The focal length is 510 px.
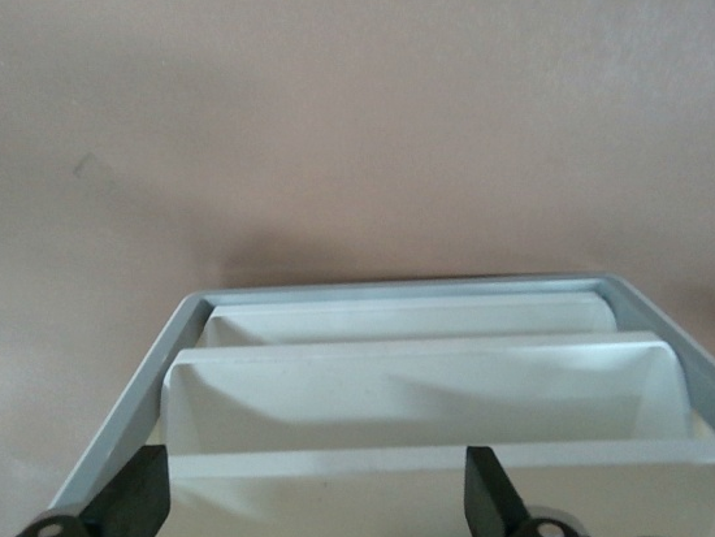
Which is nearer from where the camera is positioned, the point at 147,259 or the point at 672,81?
the point at 672,81

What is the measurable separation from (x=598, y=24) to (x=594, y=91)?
1.35 inches

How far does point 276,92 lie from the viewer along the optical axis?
11.55 inches

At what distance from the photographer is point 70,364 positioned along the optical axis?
0.378m

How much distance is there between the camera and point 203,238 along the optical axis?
13.06 inches

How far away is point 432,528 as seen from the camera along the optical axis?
0.695 ft

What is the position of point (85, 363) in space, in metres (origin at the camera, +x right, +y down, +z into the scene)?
(-0.208, 0.073, 0.377)

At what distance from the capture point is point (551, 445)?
0.203 meters

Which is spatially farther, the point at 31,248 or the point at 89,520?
the point at 31,248

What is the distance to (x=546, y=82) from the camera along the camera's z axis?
28.6 centimetres

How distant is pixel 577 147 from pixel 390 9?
13.3cm

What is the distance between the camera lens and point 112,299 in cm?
35.3

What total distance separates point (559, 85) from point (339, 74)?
0.405 ft

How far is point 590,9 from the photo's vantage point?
0.890 ft

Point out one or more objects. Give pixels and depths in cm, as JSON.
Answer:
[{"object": "drawer", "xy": [417, 398], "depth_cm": 26.6}]

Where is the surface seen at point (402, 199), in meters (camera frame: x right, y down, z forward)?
(0.028, -0.043, 0.316)

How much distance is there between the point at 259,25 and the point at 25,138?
0.164m

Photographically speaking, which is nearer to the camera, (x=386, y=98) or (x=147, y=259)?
(x=386, y=98)
